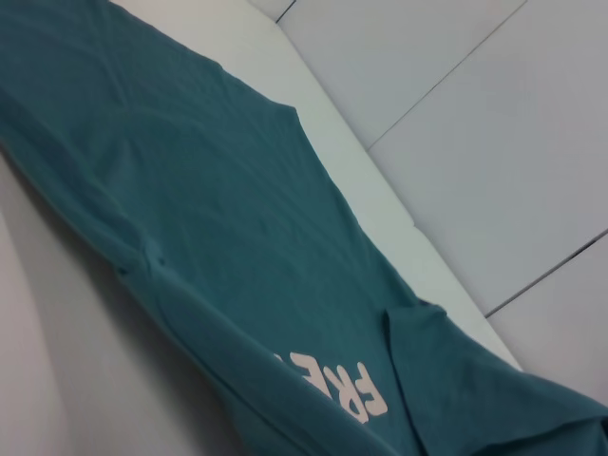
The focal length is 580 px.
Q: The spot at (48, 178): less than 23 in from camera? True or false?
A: True
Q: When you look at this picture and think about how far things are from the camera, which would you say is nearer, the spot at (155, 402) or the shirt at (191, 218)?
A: The spot at (155, 402) is nearer.
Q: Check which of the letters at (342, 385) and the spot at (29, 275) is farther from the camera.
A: That's the letters at (342, 385).
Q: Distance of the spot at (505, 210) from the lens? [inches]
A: The depth is 38.2 in.
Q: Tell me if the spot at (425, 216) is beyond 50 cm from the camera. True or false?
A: True
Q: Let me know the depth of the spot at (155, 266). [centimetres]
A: 36.3 cm or so.
